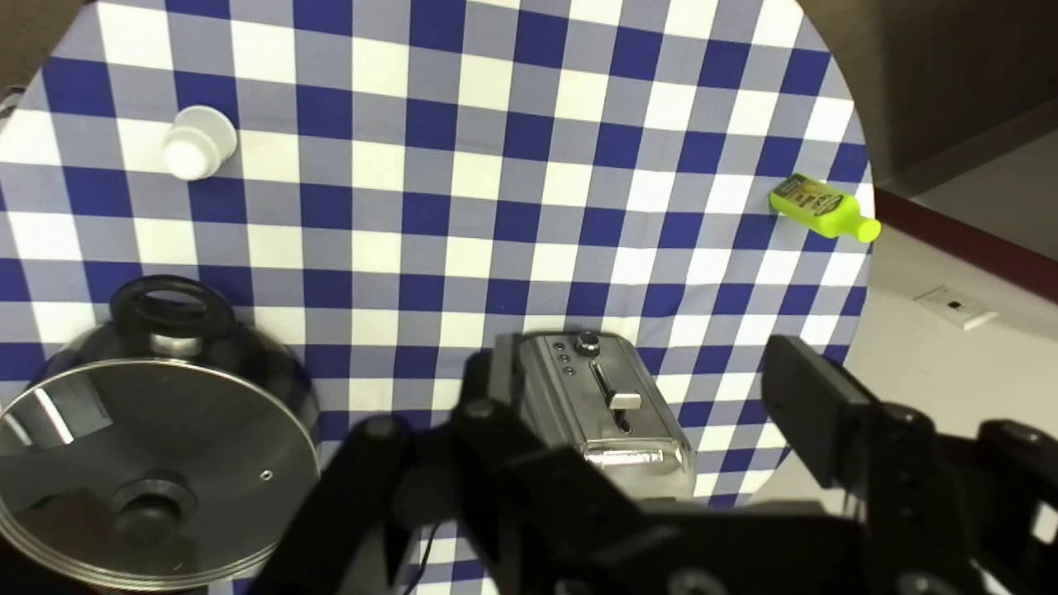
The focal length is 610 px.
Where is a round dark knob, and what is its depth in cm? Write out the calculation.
Position in the image: (149, 517)
Opposite edges: (147, 495), (147, 546)
Size in pixels = 546 - 495 = 51 px
Actual size ≈ 4.0 cm
Distance from the camera = focal length × actual size / size in pixels = 610 × 4.0 / 51 = 47.8 cm
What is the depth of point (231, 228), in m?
0.526
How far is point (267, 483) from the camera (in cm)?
52.9
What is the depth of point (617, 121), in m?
0.555
